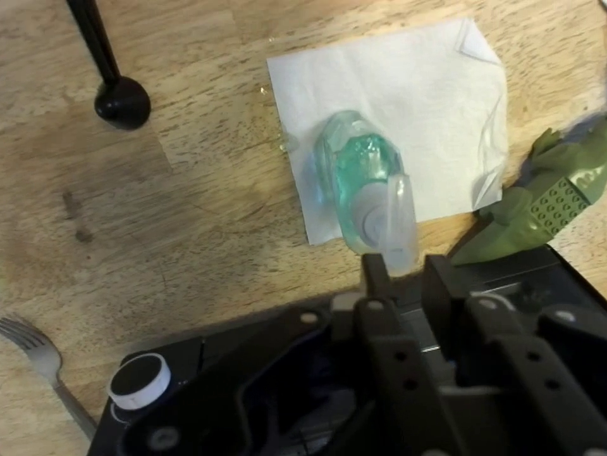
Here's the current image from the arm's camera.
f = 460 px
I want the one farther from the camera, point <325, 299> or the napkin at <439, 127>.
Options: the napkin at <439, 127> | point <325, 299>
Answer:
point <325, 299>
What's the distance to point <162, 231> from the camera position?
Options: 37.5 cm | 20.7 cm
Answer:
37.5 cm
